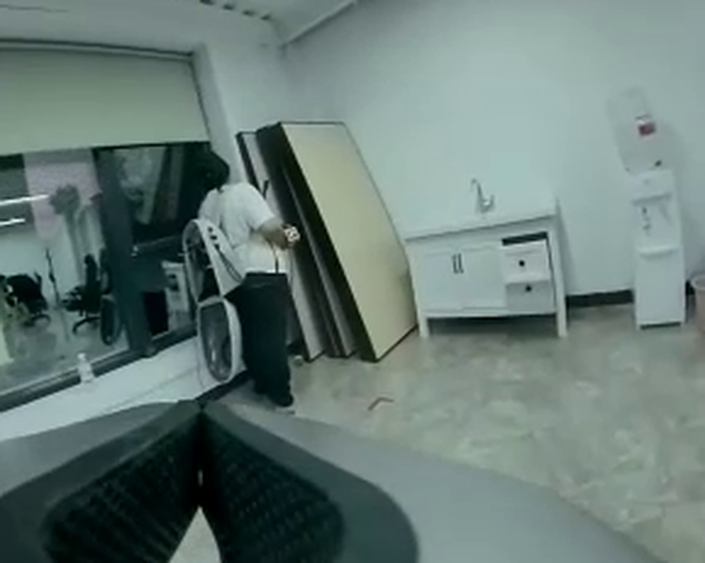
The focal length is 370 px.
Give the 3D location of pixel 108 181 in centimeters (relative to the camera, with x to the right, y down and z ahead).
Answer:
(-153.8, -62.9, 193.5)

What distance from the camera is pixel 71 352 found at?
5.773 ft

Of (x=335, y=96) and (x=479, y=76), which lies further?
(x=335, y=96)

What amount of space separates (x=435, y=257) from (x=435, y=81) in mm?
1395

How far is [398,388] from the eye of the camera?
231.9 cm

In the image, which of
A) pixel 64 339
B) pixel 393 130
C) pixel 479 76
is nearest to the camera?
pixel 64 339

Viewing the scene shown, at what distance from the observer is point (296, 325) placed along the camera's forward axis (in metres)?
2.891

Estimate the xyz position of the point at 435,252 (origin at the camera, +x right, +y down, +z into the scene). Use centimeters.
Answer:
(59.9, -20.1, 278.1)

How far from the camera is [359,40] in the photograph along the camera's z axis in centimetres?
295.3

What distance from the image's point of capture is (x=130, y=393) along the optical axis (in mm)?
1836

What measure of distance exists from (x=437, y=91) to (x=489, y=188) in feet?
2.816

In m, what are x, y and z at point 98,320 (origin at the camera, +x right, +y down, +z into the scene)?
(-1.525, 0.300, 1.913)

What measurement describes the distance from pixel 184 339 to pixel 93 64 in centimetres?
209.4

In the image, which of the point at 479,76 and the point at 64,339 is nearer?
the point at 64,339

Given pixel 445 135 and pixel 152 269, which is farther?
pixel 445 135

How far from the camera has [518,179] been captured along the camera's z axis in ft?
9.224

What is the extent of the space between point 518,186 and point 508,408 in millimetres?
1657

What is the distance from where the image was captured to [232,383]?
243.0 centimetres

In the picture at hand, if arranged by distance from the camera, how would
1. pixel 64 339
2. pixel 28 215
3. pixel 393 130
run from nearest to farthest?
1. pixel 28 215
2. pixel 64 339
3. pixel 393 130

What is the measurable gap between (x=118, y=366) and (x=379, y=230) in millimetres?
2275

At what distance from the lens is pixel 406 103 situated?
2.985 m

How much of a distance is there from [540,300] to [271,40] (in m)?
3.149

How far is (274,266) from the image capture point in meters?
2.027
